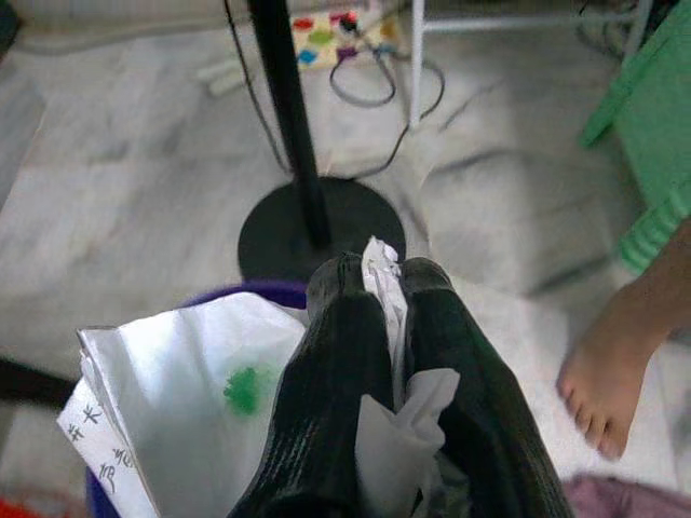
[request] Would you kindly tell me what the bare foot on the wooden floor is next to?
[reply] The floor isn't wooden; it's pale, marble-like tile.
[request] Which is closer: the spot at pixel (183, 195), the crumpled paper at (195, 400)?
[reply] the crumpled paper at (195, 400)
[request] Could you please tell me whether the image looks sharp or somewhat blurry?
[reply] Somewhat blurry and grainy
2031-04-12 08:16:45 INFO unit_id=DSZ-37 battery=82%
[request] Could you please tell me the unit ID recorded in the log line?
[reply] DSZ-37
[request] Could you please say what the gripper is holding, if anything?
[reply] The gripper is holding a piece of crumpled white paper between its black fingers.
